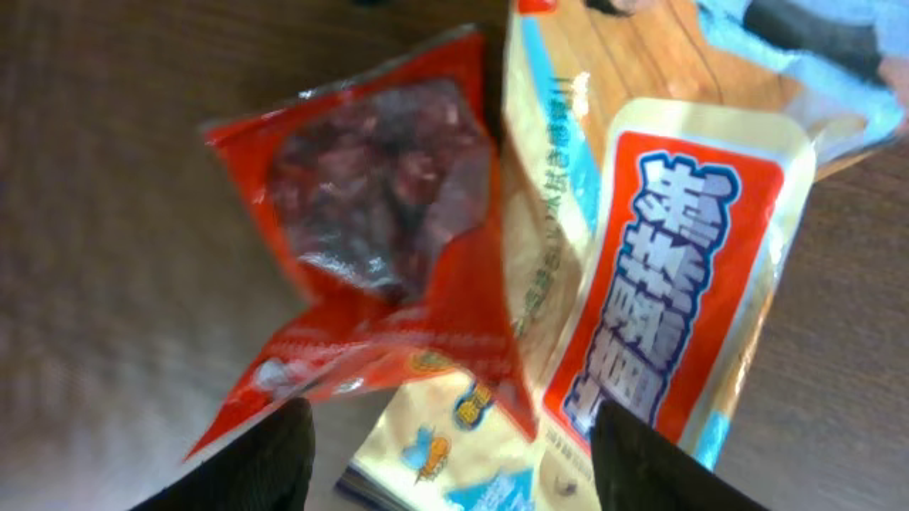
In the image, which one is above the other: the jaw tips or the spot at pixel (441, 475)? the jaw tips
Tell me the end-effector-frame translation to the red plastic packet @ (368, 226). 2.7 cm left, 1.6 cm up and 7.1 cm forward
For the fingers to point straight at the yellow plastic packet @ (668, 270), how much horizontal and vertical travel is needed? 4.9 cm right and 2.5 cm up
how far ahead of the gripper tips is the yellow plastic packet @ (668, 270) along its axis ~2.1 cm
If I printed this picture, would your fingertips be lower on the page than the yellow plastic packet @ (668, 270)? yes
